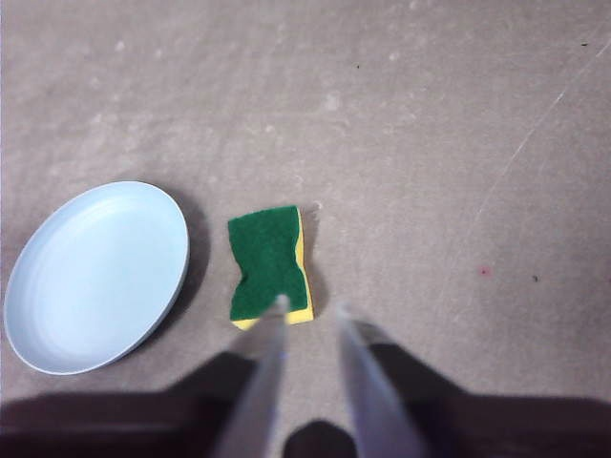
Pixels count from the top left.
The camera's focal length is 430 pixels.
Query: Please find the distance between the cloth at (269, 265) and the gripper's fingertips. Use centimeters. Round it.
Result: Roughly 24 centimeters
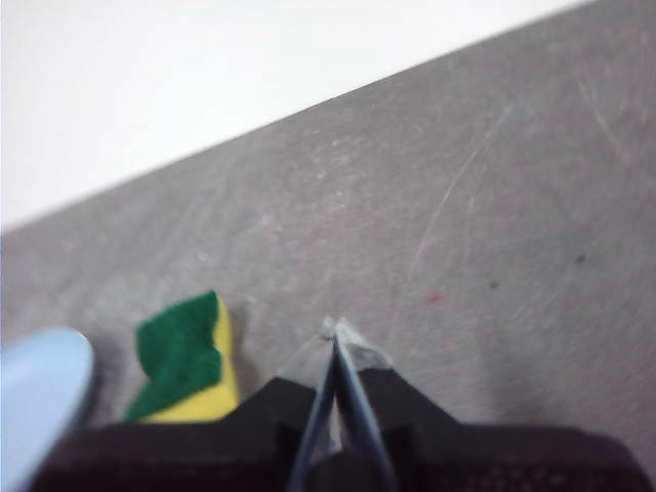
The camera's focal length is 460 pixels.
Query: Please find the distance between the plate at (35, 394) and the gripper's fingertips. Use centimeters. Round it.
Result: Roughly 37 centimeters
